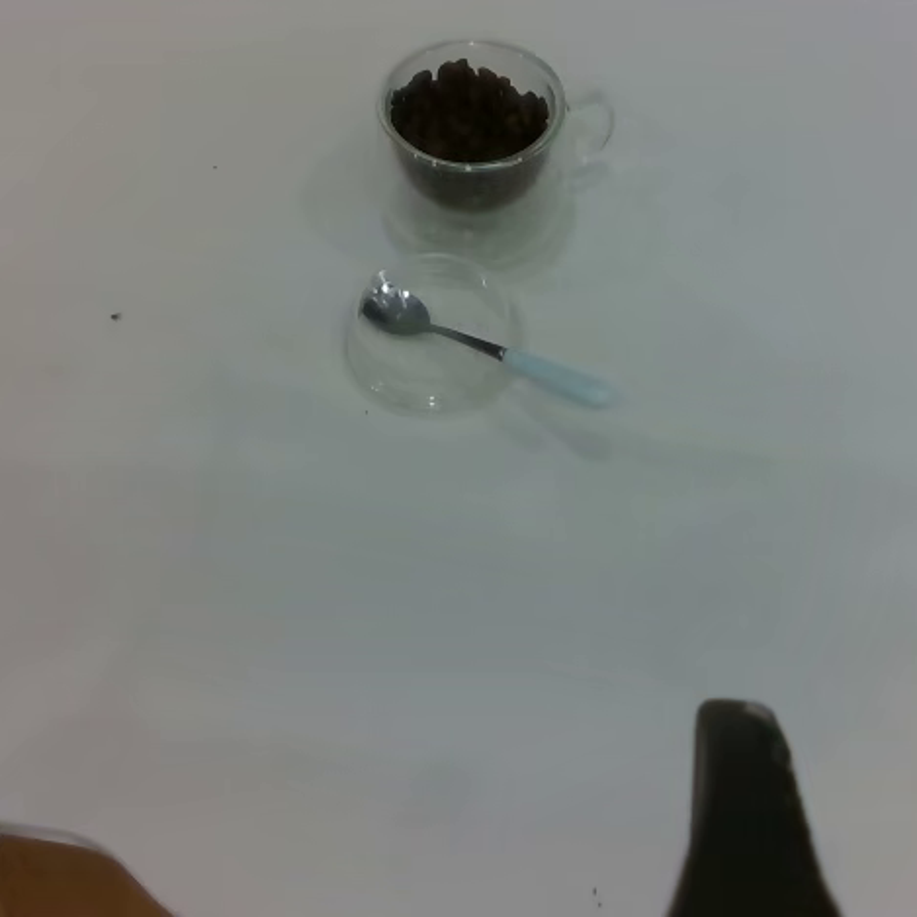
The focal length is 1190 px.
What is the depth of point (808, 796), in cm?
45.8
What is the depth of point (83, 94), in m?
0.630
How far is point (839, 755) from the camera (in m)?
0.466
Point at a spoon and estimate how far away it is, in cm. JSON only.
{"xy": [393, 309], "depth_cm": 56.8}
